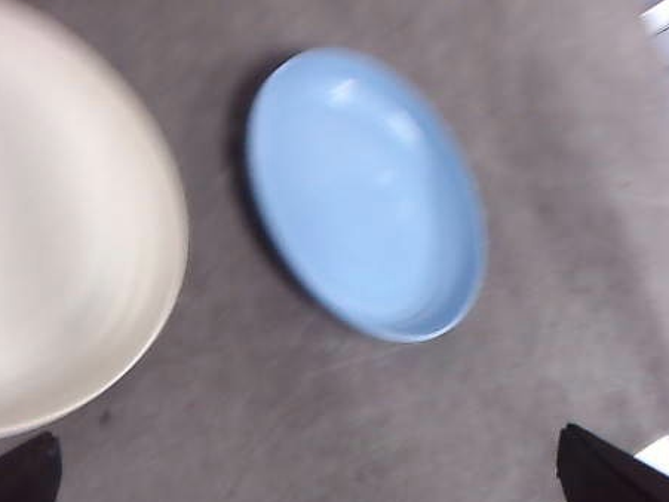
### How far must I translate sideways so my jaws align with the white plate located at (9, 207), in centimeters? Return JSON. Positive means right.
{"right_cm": -14.0}

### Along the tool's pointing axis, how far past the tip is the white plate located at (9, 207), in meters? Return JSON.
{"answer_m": 0.200}

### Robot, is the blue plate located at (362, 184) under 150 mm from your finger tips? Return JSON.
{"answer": false}

